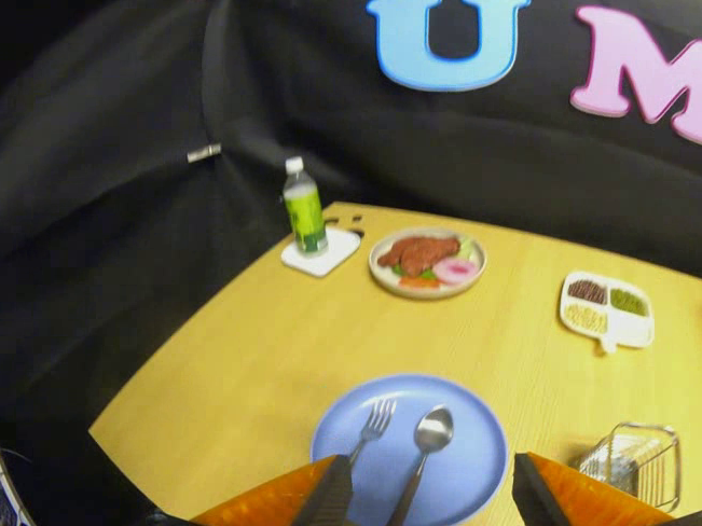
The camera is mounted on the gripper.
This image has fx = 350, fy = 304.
At which pixel can you see a round blue plate, and how far away, in centimeters? If something is missing from the image, reply "NOT_FOUND". Answer: (x=445, y=462), 29.3 centimeters
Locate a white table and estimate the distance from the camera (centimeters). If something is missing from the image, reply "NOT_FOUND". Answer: NOT_FOUND
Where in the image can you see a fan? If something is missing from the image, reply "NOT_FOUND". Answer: NOT_FOUND
Could you estimate how far the spot at pixel (x=684, y=434) is from the camera (centimeters)? Just the number. Answer: 22.5
Is it the silver metal fork at (x=375, y=427) or the spot at pixel (x=451, y=78) that's closer to the camera? If something is missing from the image, reply "NOT_FOUND". Answer: silver metal fork at (x=375, y=427)
Where along the depth axis is the spot at pixel (x=499, y=207), counting from the camera (centimeters)? Just the number. Answer: 74.6
Find the pale yellow wood-grain table and give the pixel. If something is missing from the image, reply "NOT_FOUND". Answer: (x=259, y=374)
